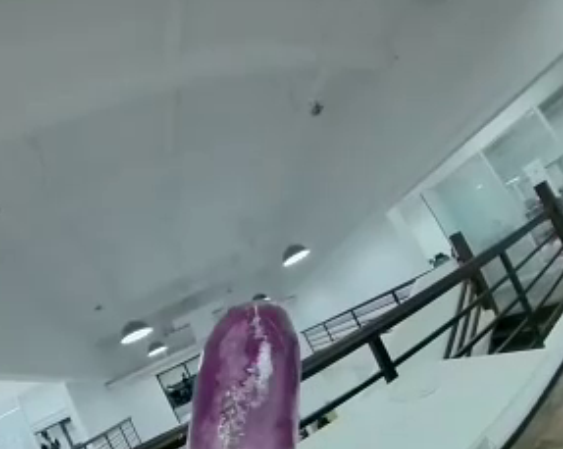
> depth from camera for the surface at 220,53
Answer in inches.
108.0 inches
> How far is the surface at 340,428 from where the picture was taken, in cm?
90.0 centimeters
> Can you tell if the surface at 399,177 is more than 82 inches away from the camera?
Yes
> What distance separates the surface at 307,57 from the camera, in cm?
329.6 centimeters
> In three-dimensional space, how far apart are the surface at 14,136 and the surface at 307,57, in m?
2.879 meters
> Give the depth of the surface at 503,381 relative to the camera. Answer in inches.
26.4 inches
